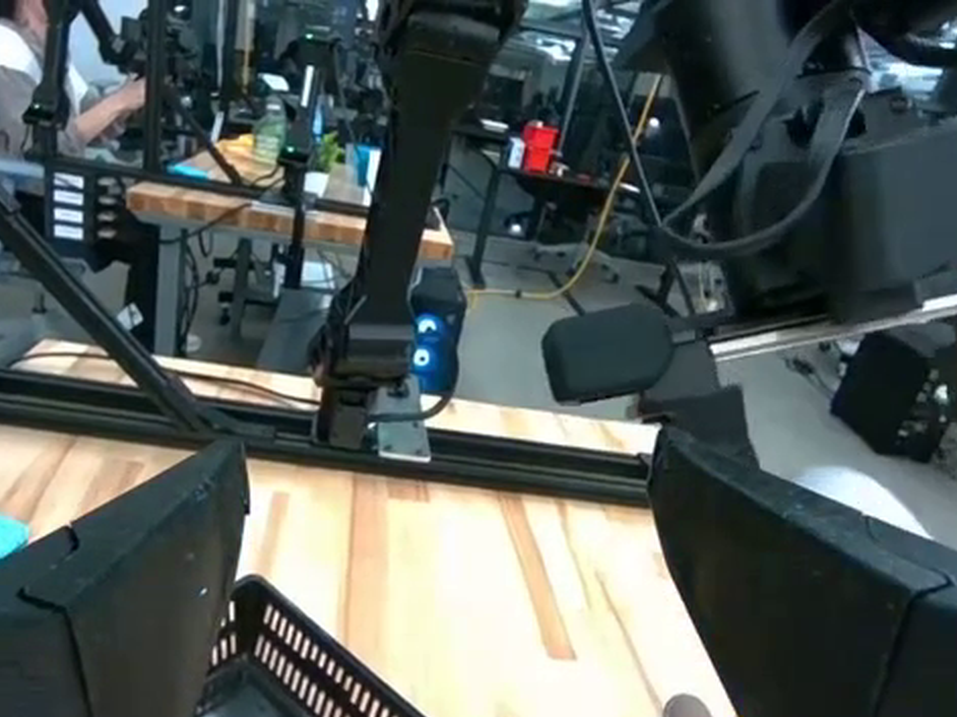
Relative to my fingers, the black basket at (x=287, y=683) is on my left.
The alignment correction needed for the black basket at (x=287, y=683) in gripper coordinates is 0.08 m left and 0.26 m down.
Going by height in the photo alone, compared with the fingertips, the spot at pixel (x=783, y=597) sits lower.
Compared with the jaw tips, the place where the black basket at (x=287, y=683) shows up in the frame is lower.
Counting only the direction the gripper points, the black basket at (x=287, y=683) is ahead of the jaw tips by 0.21 m.
